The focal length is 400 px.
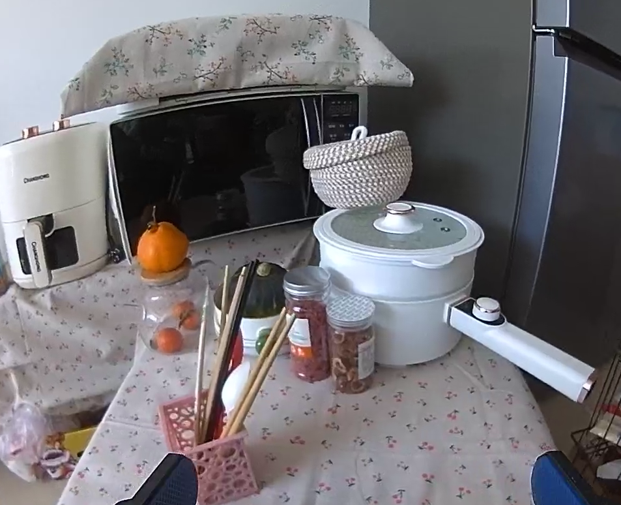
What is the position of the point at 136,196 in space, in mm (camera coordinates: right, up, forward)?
(-293, 105, 632)

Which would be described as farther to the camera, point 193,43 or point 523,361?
point 193,43

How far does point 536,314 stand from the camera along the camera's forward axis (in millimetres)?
642

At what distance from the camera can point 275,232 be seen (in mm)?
799

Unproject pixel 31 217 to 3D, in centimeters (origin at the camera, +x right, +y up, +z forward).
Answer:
(-50.9, 9.4, 60.6)

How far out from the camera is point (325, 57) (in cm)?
63.9

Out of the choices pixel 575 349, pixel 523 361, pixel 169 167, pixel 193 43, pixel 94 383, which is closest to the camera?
pixel 523 361

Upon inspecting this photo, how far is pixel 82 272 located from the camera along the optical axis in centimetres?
68.7

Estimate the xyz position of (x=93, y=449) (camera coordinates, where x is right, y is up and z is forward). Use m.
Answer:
(-0.289, -0.229, 0.416)

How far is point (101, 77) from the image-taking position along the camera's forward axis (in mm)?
508

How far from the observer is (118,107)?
579mm

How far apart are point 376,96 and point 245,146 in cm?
46.5

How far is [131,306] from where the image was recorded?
2.388ft

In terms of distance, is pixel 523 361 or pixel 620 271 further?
pixel 620 271

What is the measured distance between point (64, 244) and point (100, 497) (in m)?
0.469

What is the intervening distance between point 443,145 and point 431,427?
0.573 meters

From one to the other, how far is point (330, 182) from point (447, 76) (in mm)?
375

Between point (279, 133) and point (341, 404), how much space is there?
0.467 metres

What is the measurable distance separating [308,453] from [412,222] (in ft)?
1.079

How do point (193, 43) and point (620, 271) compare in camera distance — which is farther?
point (620, 271)

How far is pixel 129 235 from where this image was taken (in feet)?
2.125

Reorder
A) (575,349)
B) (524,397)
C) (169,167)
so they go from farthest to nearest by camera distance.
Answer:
(575,349) → (169,167) → (524,397)

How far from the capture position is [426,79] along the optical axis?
2.592ft
